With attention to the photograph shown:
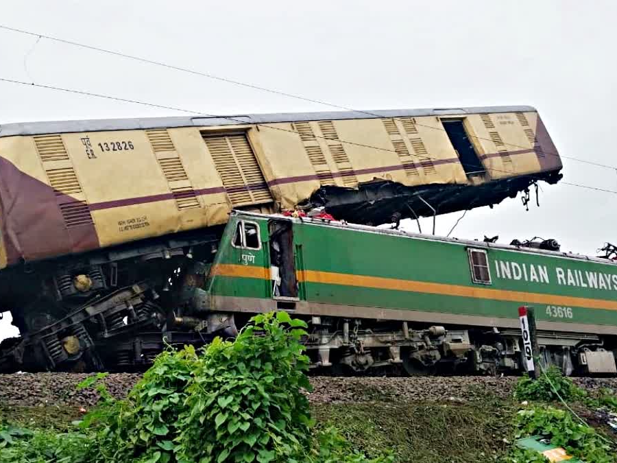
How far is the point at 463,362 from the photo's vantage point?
1500 centimetres

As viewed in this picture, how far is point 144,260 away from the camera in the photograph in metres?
12.3

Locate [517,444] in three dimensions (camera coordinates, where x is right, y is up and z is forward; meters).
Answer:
(2.29, -2.32, 8.20)

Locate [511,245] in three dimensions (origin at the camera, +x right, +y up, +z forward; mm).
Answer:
(4401, -311, 16232)

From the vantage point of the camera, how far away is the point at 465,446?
806 cm

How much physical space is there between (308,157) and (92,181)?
424cm

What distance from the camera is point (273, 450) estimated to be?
17.6 feet

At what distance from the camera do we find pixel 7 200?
1123 cm

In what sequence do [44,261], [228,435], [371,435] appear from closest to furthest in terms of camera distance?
[228,435], [371,435], [44,261]

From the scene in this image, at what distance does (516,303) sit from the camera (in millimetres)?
15632

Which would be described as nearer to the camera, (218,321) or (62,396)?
(62,396)

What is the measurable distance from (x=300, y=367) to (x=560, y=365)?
1201 centimetres

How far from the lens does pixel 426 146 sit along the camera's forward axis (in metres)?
16.2

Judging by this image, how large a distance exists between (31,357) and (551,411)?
305 inches

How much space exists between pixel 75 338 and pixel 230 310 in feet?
7.85

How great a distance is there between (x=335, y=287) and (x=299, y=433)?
7162 millimetres

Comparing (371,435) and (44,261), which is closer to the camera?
(371,435)

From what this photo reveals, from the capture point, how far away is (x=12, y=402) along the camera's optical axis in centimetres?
845

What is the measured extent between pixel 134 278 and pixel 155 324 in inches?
38.2

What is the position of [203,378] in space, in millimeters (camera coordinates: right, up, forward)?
(-789, -1113, 5715)

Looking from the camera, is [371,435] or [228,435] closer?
[228,435]

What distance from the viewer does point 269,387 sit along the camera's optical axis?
569 centimetres

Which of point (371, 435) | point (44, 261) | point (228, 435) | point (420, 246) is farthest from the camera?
point (420, 246)
